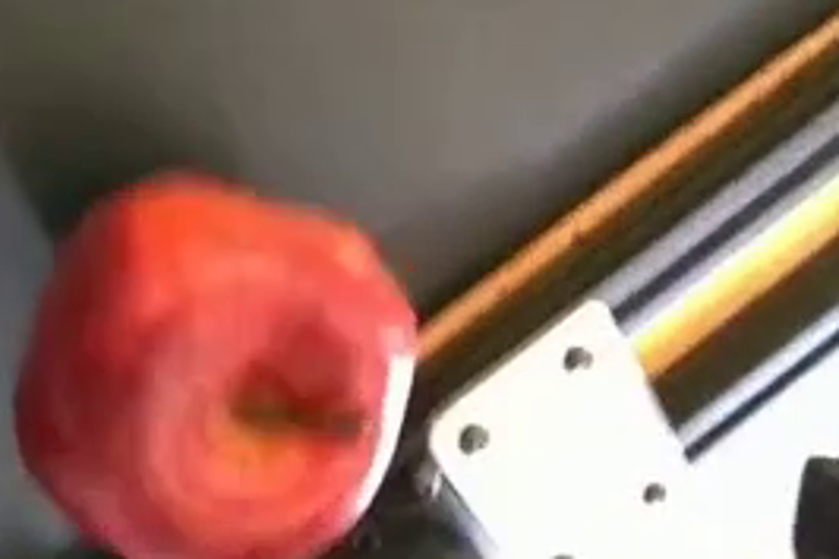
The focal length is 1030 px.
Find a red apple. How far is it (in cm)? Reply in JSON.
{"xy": [219, 348], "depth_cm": 17.4}
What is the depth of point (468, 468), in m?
0.26
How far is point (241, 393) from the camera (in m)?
0.18
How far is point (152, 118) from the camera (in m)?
0.22
